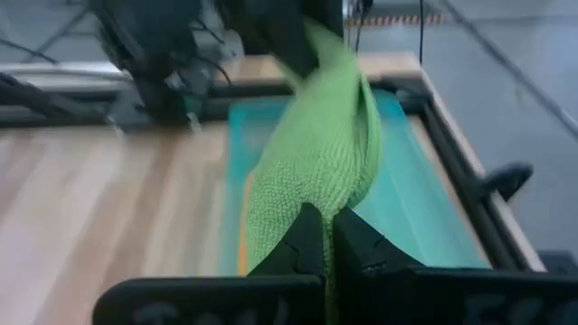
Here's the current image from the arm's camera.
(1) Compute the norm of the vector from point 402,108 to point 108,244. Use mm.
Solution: about 404 mm
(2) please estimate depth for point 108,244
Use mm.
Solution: about 292 mm
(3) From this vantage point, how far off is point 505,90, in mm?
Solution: about 1780 mm
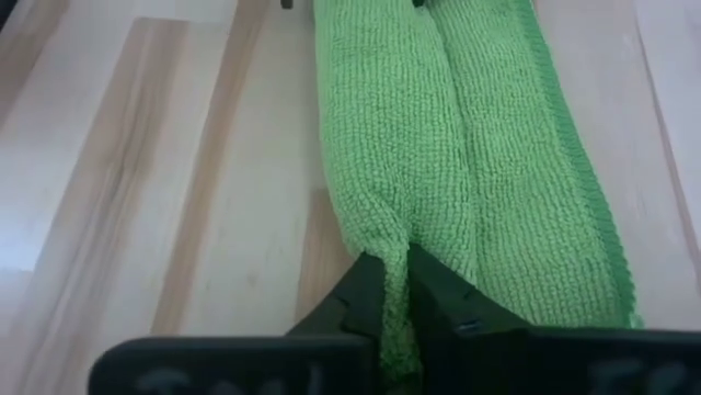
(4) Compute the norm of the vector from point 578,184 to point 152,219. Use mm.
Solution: about 136 mm
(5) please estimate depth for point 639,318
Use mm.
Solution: about 102 mm
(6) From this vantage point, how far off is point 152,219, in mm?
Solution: about 110 mm
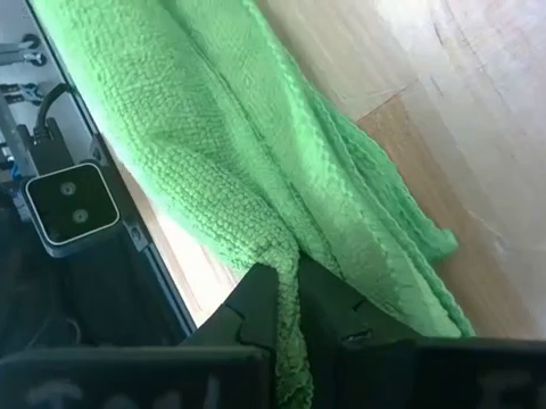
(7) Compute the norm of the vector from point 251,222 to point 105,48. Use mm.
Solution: about 77 mm
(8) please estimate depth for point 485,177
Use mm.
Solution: about 84 mm
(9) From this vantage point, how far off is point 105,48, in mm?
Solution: about 117 mm
